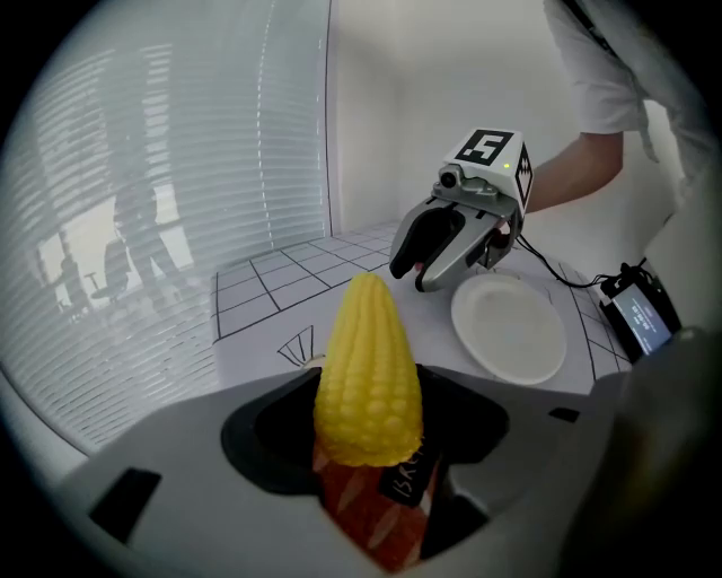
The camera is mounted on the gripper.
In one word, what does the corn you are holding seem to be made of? Plastic
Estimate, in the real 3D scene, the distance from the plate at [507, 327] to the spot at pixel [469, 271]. 133 millimetres
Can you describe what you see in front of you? A yellow corn cob is held up close in the jaws of a gripper, above a white surface with black grid lines drawn along parts of it. Beyond it, a person's arm reaches in with another grey gripper that has black-and-white markers on top, next to a round white dish. Window blinds with reflections fill the left side, and a small device with a lit screen sits on the right.
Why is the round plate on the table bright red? The round plate on the table is actually white, not red.
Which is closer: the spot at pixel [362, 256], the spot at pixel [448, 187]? the spot at pixel [448, 187]
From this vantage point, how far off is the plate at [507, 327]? 138 millimetres
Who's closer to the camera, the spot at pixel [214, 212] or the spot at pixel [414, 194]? the spot at pixel [214, 212]
